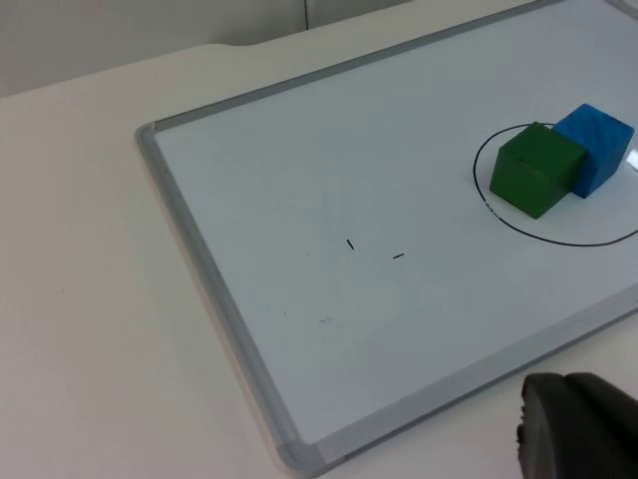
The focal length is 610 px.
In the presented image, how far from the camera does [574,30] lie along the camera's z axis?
70.5 centimetres

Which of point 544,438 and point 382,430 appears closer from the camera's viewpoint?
point 544,438

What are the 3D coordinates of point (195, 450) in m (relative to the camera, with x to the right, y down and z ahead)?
(-0.082, 0.129, 0.397)

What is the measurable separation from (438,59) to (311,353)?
1.298 ft

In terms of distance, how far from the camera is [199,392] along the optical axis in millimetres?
423

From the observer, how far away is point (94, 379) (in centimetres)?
43.4

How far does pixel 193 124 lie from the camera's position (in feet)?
2.040

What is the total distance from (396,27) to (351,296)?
1.326ft

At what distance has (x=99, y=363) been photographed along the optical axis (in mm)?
442

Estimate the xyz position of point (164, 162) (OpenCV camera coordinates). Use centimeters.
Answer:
(-15.1, -8.4, 58.6)

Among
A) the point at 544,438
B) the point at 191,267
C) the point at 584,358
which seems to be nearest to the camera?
the point at 544,438

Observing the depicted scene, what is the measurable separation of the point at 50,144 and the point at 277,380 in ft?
1.178

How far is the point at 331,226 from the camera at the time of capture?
52.0 centimetres

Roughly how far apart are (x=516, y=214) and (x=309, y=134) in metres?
0.213

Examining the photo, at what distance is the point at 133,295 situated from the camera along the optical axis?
481mm

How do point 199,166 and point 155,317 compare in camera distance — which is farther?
point 199,166

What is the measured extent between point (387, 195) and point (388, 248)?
0.063 meters

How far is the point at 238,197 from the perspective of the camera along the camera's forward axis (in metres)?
0.549

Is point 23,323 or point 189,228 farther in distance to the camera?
point 189,228

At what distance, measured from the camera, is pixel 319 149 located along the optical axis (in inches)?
23.12

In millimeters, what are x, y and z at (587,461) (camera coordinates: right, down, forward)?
(36, 29, 85)

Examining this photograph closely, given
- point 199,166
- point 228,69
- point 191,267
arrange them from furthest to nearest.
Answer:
point 228,69 > point 199,166 > point 191,267

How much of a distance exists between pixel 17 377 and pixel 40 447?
0.061 m
